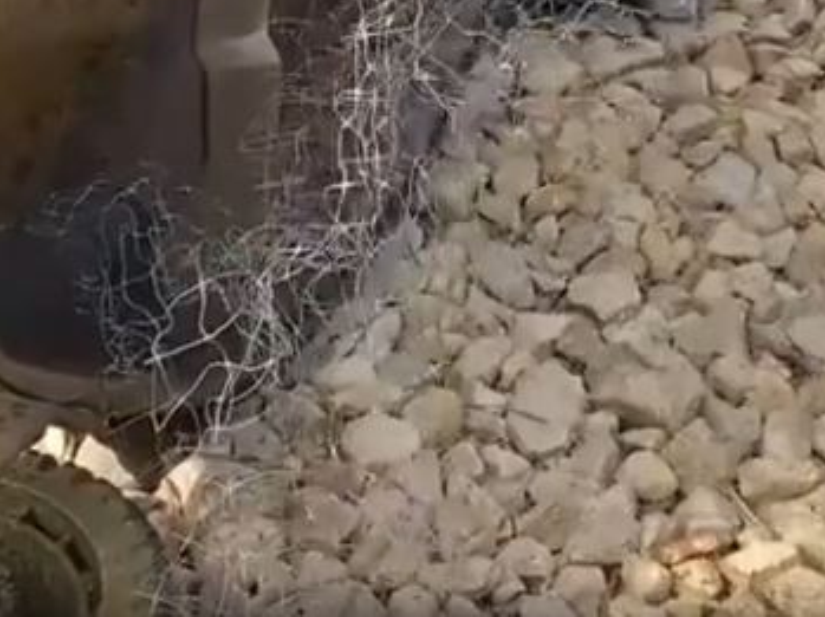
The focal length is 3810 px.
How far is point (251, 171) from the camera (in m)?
1.175
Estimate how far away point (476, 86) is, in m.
1.304
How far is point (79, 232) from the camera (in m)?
1.114
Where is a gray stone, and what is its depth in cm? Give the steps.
Pixel: (648, 391)
Edge pixels: (592, 384), (700, 398)
Span in the image = √((700 - 592)² + (398 - 384)²) = 109 px
True span ≈ 3.3 cm
Distance = focal length · true span / span in the image = 3810 · 3.3 / 109 = 115.3 cm
